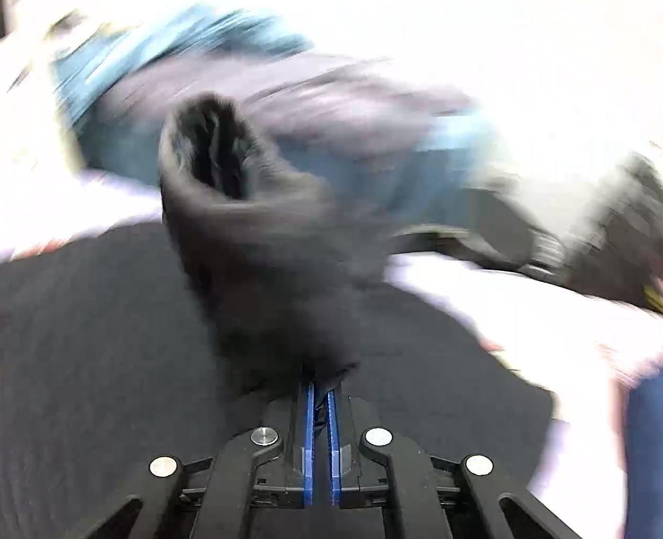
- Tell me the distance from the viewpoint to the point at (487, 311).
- Roughly 309 millimetres.
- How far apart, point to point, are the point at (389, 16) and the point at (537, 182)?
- Roughly 803 millimetres.
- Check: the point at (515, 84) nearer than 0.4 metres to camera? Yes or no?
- No.
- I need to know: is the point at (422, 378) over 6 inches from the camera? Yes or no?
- Yes.
